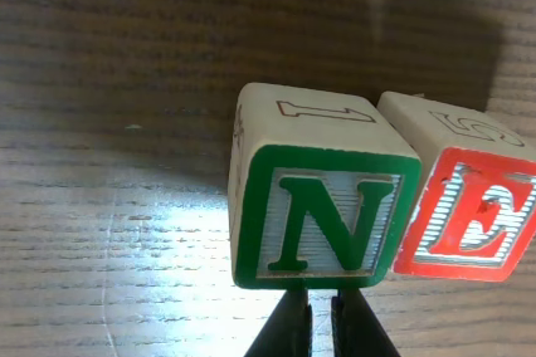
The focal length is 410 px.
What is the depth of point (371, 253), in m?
0.074
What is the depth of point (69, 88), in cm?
7.9
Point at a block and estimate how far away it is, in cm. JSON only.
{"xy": [325, 166], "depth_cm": 6.4}
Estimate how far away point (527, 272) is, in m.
0.137
